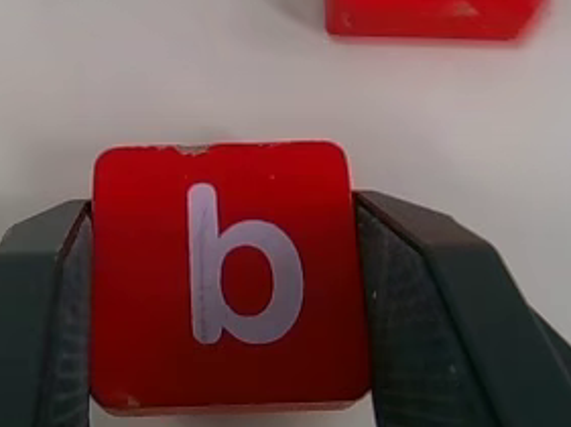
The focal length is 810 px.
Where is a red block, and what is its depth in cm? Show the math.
Pixel: (226, 259)
Edge pixels: (224, 144), (231, 409)
Size in the image = √((231 − 224)² + (409 − 144)²) = 265 px
Physical size ≈ 3.2 cm
Depth = focal length × physical size ÷ size in the image = 810 × 3.2 ÷ 265 = 9.8 cm
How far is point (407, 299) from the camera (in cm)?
7.9
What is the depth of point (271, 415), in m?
0.110
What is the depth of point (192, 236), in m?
0.097
